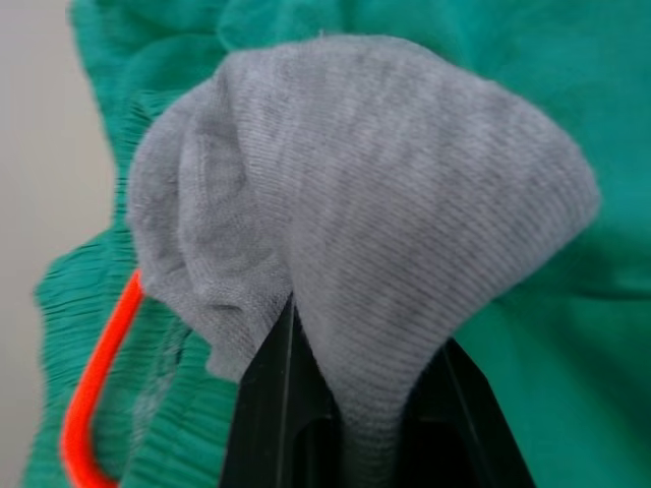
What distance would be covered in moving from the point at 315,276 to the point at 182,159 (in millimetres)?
52

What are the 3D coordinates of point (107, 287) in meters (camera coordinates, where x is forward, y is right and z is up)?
(0.108, -0.059, -0.012)

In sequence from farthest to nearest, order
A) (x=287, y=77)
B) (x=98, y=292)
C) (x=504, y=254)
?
(x=98, y=292), (x=287, y=77), (x=504, y=254)

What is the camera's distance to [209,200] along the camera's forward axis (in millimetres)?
91

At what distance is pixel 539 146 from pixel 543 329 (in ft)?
0.18

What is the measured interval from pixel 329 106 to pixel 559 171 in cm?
3.5

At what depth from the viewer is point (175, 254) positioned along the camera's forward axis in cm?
9.6

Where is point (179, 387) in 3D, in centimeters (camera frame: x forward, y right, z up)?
(8.9, -3.2, -3.3)

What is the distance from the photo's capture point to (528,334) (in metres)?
0.09

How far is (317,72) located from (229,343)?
0.194ft

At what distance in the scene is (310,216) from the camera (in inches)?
2.39

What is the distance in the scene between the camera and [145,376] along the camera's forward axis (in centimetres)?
9.5

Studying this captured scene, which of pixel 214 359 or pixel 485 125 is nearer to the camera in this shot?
pixel 485 125

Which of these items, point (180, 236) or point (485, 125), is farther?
point (180, 236)

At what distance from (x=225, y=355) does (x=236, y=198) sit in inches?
1.39

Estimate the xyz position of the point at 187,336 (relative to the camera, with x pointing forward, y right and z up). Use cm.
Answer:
(9.5, -3.2, -2.2)

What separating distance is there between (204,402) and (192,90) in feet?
0.25

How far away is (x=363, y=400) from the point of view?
5.6 centimetres

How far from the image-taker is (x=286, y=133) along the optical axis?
0.07 meters

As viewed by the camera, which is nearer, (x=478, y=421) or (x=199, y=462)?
(x=478, y=421)

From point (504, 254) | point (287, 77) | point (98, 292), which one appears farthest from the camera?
point (98, 292)

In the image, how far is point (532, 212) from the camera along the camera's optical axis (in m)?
0.05

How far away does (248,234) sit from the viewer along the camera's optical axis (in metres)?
0.09
